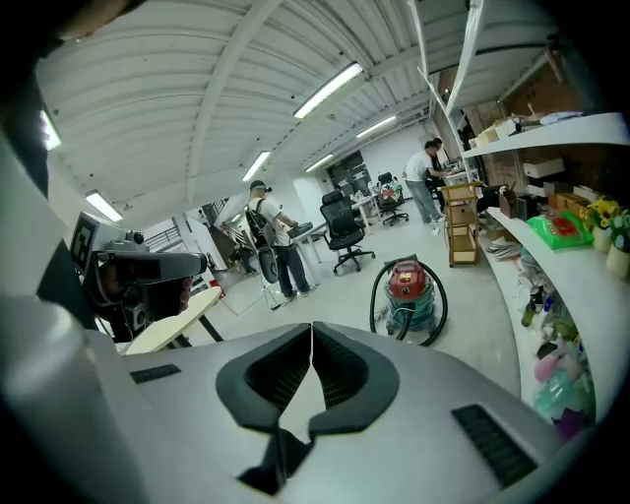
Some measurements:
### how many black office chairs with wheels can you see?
two chairs

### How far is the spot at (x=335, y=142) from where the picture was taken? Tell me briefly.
14.2 ft.

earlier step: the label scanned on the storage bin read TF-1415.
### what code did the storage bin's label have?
the label read TF-1415.

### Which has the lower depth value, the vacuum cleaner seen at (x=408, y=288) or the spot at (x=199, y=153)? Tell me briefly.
the vacuum cleaner seen at (x=408, y=288)

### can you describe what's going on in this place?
it's a bright white workshop or office with a ribbed ceiling and long strip lights. a few people are standing and working at tables in the back, and there are chairs, a cart and shelves full of stuff around the room. part of a gripper fills the bottom of the view.

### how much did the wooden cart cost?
there's no way to tell its price from the photo.

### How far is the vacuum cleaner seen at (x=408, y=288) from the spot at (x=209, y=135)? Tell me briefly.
Just about 10.8 ft.

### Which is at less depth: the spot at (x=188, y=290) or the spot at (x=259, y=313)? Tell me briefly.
Looks like the spot at (x=188, y=290).

